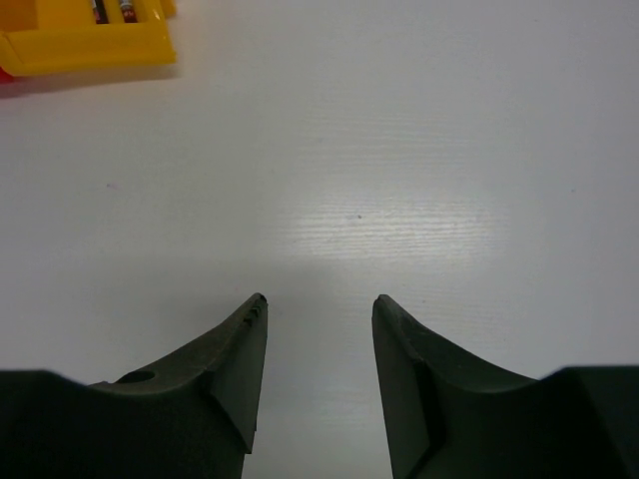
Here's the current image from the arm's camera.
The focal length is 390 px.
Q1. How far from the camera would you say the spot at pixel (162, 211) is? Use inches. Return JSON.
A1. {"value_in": 12.0}

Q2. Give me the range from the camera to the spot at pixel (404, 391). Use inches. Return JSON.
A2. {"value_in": 3.5}

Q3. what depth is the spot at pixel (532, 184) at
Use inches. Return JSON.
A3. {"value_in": 12.6}

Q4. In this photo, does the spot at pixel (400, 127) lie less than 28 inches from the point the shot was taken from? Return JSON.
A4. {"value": true}

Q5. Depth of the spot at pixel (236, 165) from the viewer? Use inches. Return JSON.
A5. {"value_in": 12.2}

